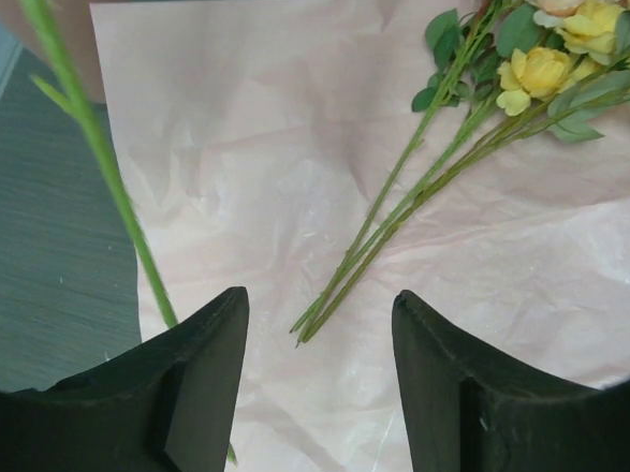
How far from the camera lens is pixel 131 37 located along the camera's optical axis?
0.437m

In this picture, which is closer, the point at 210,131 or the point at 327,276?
the point at 327,276

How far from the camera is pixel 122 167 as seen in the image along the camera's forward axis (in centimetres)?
45.3

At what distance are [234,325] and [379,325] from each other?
299mm

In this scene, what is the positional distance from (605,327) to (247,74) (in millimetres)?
395

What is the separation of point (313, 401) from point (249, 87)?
0.310 meters

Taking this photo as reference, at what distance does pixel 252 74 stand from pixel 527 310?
0.341 m

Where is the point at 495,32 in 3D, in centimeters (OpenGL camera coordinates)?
(17.4, 19.6, -44.4)

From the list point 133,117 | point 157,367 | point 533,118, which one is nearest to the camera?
point 157,367

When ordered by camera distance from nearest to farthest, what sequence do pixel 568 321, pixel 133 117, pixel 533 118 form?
1. pixel 568 321
2. pixel 533 118
3. pixel 133 117

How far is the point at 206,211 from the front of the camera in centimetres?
46.1

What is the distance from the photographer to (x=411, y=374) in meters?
0.113

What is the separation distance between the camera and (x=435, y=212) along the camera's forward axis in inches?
16.54

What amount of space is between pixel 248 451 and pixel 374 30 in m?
0.428

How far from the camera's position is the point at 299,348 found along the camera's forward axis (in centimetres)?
42.4

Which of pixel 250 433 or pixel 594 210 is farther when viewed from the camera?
pixel 250 433

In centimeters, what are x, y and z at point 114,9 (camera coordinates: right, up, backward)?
(-18.3, 20.7, -42.8)

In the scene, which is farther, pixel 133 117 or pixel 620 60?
pixel 133 117

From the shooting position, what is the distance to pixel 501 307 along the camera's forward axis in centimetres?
38.2

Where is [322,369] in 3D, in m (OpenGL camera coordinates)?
(0.007, -0.120, -0.413)

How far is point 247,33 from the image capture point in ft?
1.545

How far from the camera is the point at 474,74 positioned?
433mm

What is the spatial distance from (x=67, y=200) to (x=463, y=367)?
58.0 cm
